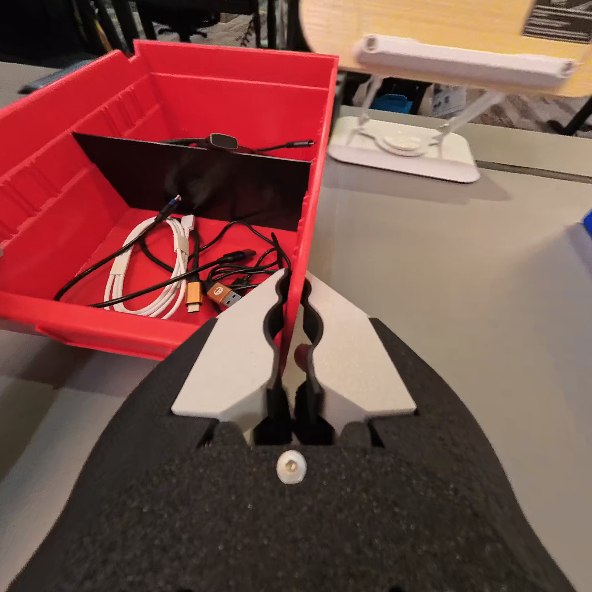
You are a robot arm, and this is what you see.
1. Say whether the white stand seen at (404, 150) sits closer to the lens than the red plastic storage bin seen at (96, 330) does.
nope
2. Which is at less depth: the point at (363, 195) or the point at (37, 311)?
point at (37, 311)
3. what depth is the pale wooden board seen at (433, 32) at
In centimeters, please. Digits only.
25
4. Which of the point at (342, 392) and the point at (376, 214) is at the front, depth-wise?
point at (342, 392)
